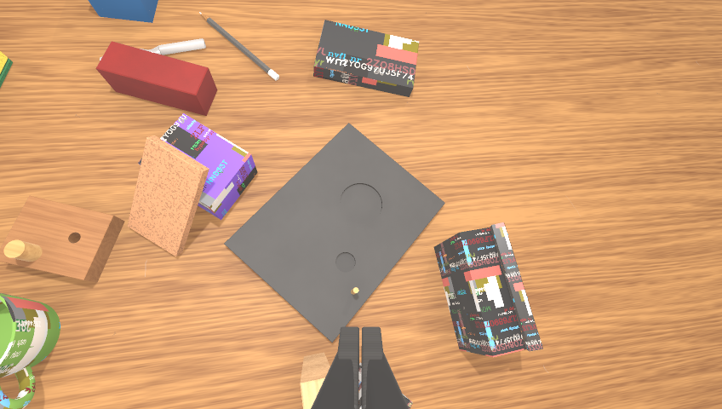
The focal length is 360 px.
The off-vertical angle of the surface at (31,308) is 7°.
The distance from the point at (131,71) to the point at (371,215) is 29 centimeters.
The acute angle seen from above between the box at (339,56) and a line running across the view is 9°.
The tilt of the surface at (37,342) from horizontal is 84°.
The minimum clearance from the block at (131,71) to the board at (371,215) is 12 centimeters.
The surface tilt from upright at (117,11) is 0°.
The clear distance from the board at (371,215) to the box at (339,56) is 6 centimeters.
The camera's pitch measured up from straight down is 19°.
